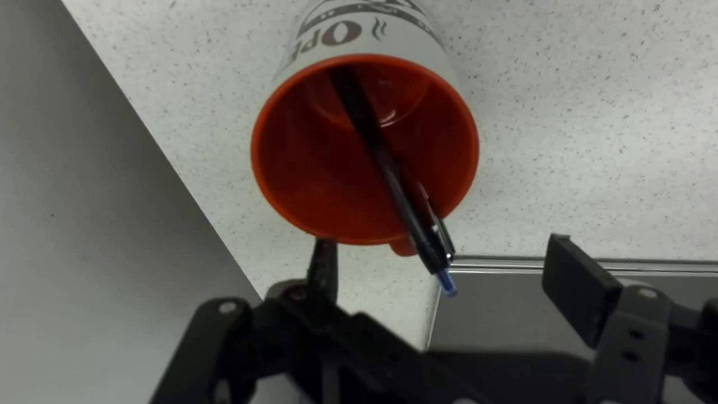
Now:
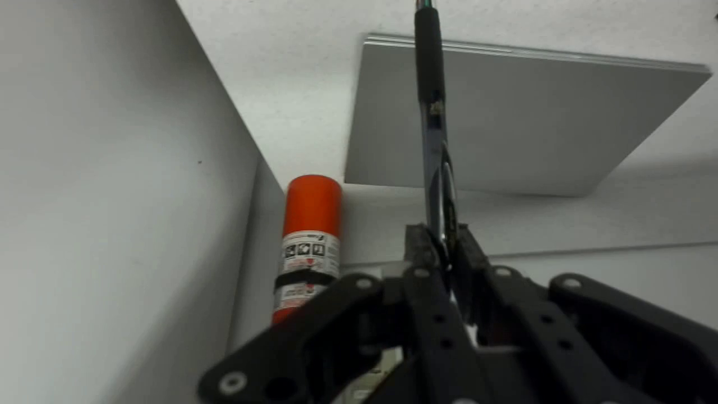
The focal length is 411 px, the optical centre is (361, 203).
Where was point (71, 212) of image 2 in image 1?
out of view
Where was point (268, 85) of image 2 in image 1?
hidden
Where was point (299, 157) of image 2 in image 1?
hidden
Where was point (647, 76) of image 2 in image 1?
out of view
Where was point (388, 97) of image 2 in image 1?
[474, 319]
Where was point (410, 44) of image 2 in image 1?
[504, 267]
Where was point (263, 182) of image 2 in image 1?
hidden
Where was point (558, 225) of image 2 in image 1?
out of view
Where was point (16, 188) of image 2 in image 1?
out of view
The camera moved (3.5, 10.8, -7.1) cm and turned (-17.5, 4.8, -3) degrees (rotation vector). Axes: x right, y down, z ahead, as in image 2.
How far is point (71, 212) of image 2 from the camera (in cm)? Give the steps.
Match in image 1: out of view, so can't triangulate
Depth by eye ≈ 40.1 cm
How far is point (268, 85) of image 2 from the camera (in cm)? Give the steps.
Match in image 1: hidden, so can't triangulate
Depth by eye ≈ 45.3 cm
